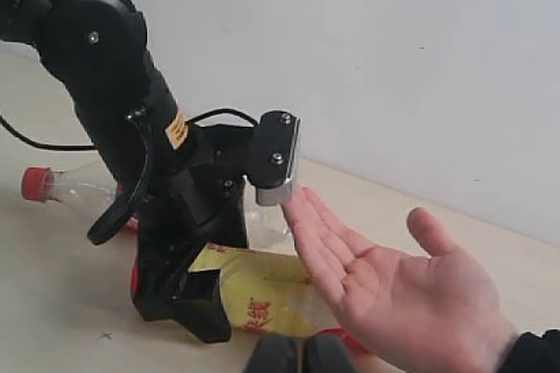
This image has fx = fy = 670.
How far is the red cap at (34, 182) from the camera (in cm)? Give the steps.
Real size ≈ 3.1 cm
Edges: (32, 201), (37, 167)
Size in pixels = √((37 - 32)² + (201 - 167)²) = 34 px
Distance from the camera = focal length × real size / size in pixels = 670 × 3.1 / 34 = 61.1 cm
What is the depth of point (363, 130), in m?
0.77
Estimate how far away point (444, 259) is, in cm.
40.7
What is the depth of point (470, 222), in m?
0.74
